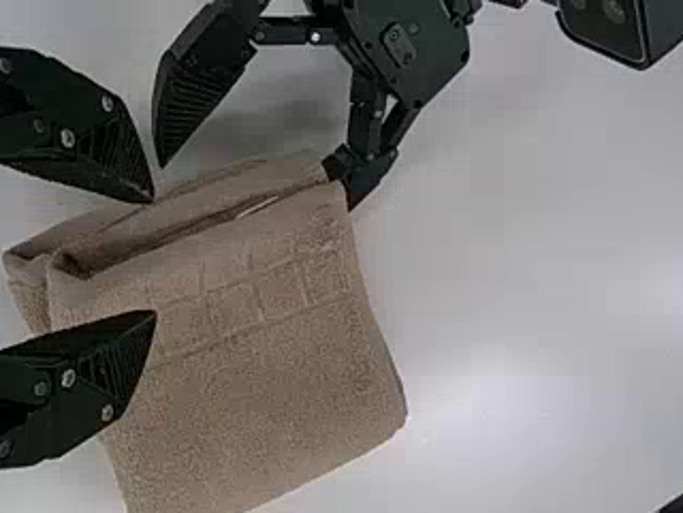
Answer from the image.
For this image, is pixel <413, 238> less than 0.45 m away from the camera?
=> Yes
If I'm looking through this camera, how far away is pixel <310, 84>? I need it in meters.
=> 0.302 m
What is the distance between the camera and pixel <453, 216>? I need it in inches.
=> 14.3 in
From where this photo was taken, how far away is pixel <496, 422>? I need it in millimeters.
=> 406 mm
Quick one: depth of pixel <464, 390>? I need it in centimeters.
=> 38.7 cm
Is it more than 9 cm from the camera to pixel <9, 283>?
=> Yes
